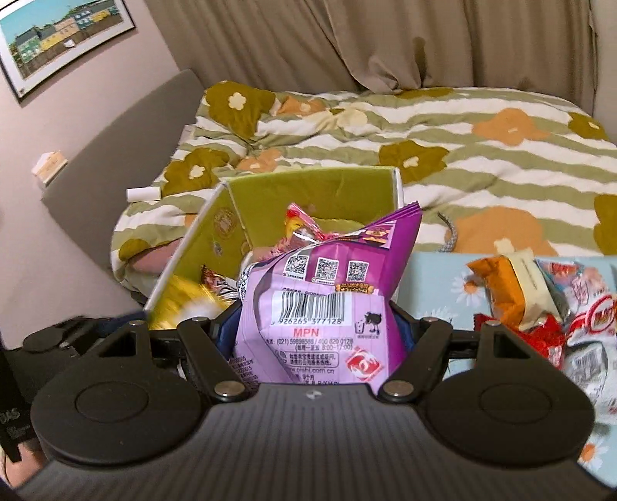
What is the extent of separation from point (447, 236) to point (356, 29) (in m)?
0.970

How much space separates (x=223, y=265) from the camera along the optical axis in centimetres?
39.8

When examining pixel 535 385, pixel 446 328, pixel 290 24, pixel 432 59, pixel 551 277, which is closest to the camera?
pixel 535 385

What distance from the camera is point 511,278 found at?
9.94 inches

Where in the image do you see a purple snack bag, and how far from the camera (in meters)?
(319, 308), 0.104 meters

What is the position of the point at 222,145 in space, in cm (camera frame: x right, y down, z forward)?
(-37.1, -38.4, 109.6)

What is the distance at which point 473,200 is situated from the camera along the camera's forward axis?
629mm

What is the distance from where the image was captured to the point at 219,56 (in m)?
1.281

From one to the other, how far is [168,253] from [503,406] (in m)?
0.905

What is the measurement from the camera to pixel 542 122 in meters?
0.698

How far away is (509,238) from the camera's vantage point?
20.76 inches

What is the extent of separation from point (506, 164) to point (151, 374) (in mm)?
871

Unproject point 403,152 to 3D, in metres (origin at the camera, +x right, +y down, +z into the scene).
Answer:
(0.278, -0.269, 0.830)

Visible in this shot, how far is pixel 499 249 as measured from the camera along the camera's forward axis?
519 millimetres

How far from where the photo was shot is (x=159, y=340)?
0.080 m

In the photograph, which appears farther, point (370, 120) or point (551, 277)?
point (370, 120)

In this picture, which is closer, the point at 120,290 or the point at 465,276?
the point at 465,276

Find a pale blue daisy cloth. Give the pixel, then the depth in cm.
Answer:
(435, 289), 33.6 cm

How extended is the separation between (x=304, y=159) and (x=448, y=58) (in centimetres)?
81.5
